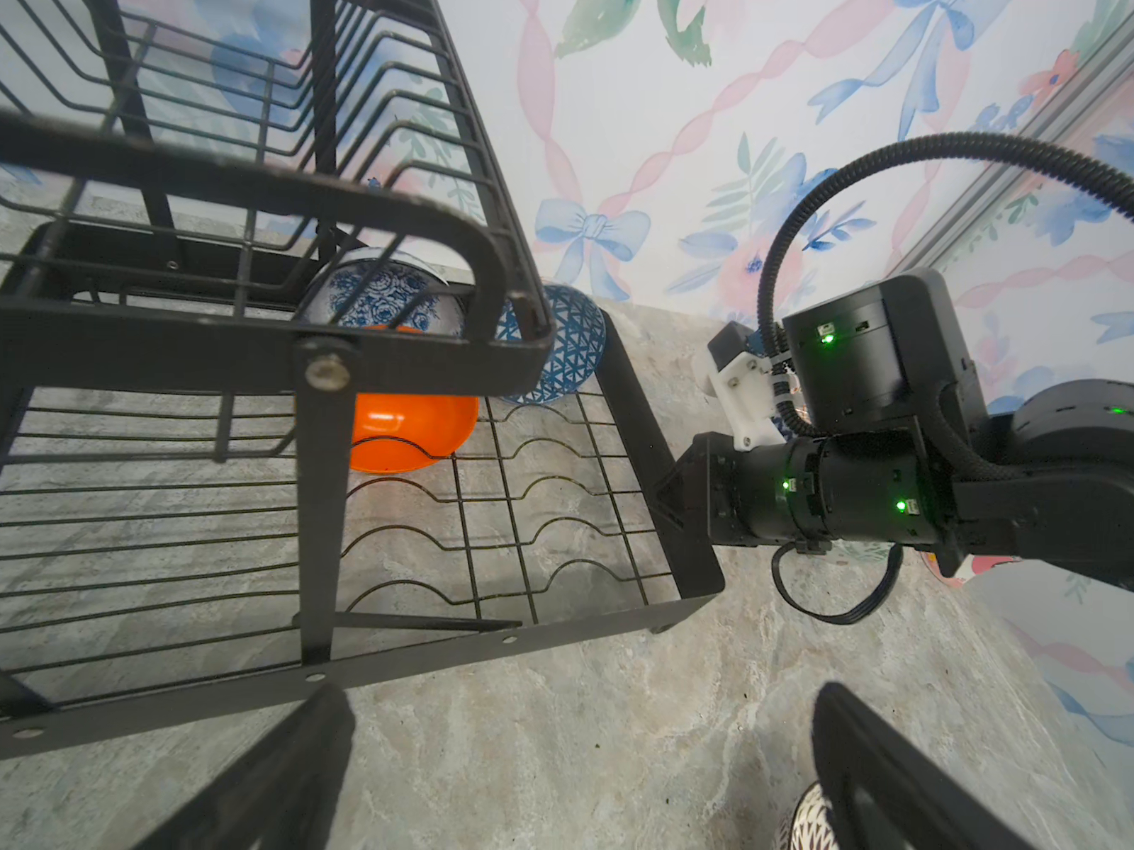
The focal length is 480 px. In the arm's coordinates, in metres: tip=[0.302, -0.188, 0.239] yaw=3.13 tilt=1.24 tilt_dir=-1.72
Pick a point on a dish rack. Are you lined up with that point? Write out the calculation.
Dish rack: at (429, 659)
Going straight down, the gripper lands at: (414, 835)
Error right in the image ≈ -0.012 m (as if seen from straight overhead; perspective puts the point's pixel right of the landing spot)
Error up in the image ≈ 0.073 m
Image right, in the arm's axes = (cos(yaw), sin(yaw)) = (cos(3.13), sin(3.13)) = (-1.000, 0.012)
Image up, in the arm's axes = (-sin(yaw), cos(yaw)) = (-0.012, -1.000)
Move = error right × image right + error up × image up = -0.012 × (-1.000, 0.012) + 0.073 × (-0.012, -1.000) = (0.011, -0.073) m
New position = tip + move = (0.302, -0.188) + (0.011, -0.073) = (0.313, -0.261) m
Distance to move = √(0.011² + (-0.073)²) = 0.074 m
Lined up (within 0.02 m)? 0.074 ≥ 0.02, so no
